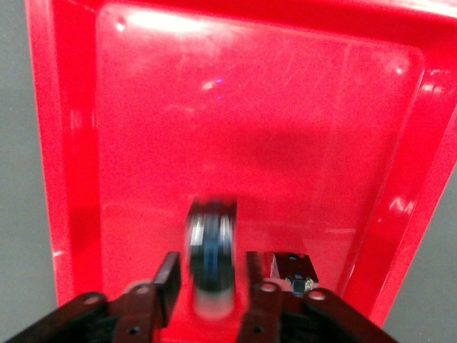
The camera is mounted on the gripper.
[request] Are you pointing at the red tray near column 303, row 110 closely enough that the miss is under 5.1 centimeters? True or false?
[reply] false
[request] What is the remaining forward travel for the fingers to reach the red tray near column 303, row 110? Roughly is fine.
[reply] about 4 centimeters
